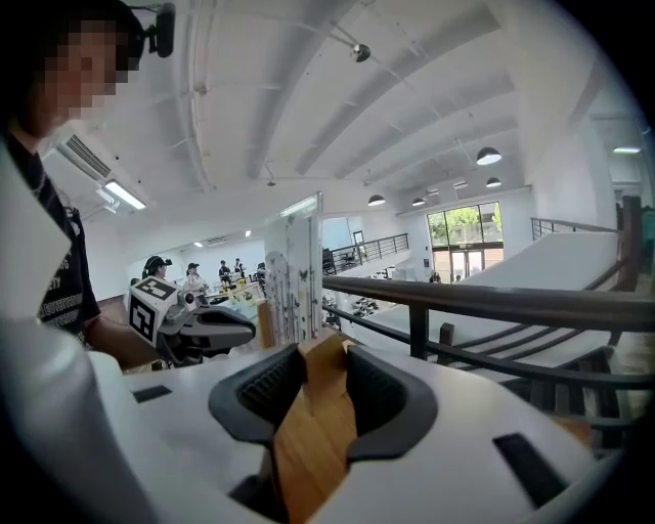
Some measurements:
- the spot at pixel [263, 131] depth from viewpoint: 7.5ft
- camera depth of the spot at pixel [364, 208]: 18.4ft
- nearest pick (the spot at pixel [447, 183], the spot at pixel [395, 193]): the spot at pixel [447, 183]
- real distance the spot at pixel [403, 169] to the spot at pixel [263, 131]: 14.0ft
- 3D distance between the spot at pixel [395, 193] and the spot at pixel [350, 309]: 17.8ft
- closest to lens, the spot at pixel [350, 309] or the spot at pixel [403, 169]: the spot at pixel [403, 169]
